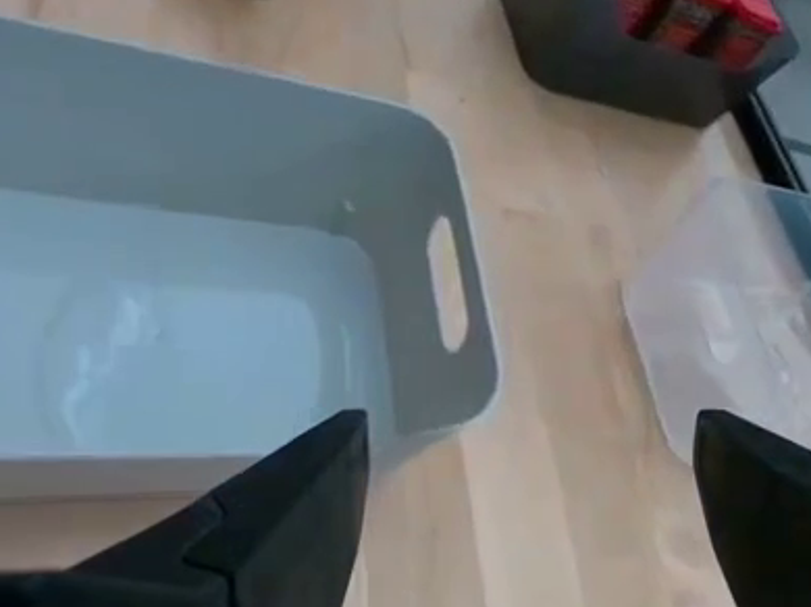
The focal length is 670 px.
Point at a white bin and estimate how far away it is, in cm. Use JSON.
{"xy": [115, 285], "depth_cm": 26.4}
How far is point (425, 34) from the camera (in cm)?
43.6
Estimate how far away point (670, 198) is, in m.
0.461
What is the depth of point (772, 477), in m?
0.080
